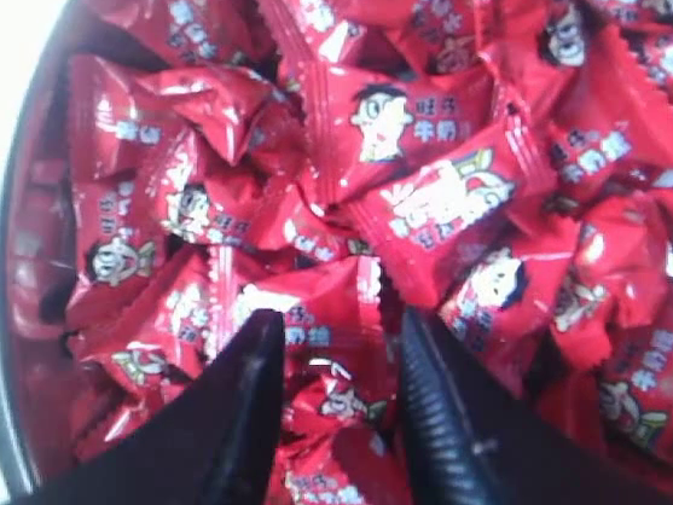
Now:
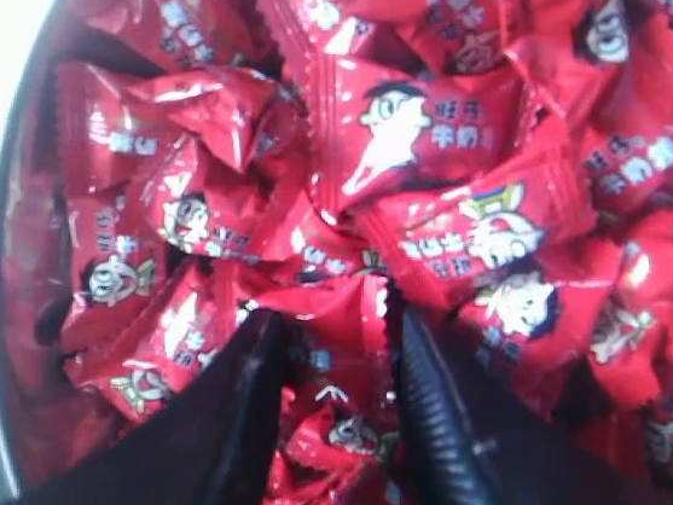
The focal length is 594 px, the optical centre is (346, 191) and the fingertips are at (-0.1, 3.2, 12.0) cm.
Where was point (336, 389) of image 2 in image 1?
[330, 362]
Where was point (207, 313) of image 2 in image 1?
[210, 293]
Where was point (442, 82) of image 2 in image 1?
[422, 83]
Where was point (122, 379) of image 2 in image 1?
[123, 355]
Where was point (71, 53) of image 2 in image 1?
[84, 46]
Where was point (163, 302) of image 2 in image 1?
[167, 285]
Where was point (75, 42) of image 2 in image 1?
[88, 36]
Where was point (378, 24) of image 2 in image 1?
[369, 28]
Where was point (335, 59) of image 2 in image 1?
[326, 67]
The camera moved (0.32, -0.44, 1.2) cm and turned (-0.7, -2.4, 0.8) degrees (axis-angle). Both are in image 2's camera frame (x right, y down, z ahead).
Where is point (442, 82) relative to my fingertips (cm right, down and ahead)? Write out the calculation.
Same point in image 1: (422, 83)
Lens distortion: small
Corrected for the turn = (422, 83) rotated by (0.7, 2.4, -0.8) degrees = (446, 74)
Disparity in y = 74 - 82 = -8 px, too small to triangulate
Estimated depth: about 10.5 cm
Right of the camera = (x - centre x) * depth / focal length = (442 - 346) * 10.5 / 594 = 1.7 cm
Down from the camera = (y - centre y) * depth / focal length = (82 - 191) * 10.5 / 594 = -1.9 cm
From the fingertips = (right, down, depth) - fingertips = (1.7, -1.9, 10.5) - (-0.1, 3.2, 12.0) = (1.8, -5.1, -1.5) cm
If I closed now, would that point be between the fingertips? no
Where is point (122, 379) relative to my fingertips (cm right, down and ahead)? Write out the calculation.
Same point in image 1: (123, 355)
Lens distortion: small
Corrected for the turn = (123, 355) rotated by (0.7, 2.4, -0.8) degrees = (154, 348)
Disparity in x = 154 - 122 = 32 px
Pixels from centre = 154 - 346 = -192 px
Depth = (focal length * move right - pixels from centre * move ahead) / disparity = (594 * 0.32 - (-192) * 1.2) / 32 = (190.08 - (-230.4)) / 32 = 420.48 / 32 = 13.1 cm
Right of the camera = (x - centre x) * depth / focal length = (122 - 346) * 13.1 / 594 = -4.9 cm
Down from the camera = (y - centre y) * depth / focal length = (379 - 191) * 13.1 / 594 = 4.1 cm
From the fingertips = (right, down, depth) - fingertips = (-4.9, 4.1, 13.1) - (-0.1, 3.2, 12.0) = (-4.8, 0.9, 1.1) cm
If I closed now, would that point be between the fingertips? maybe
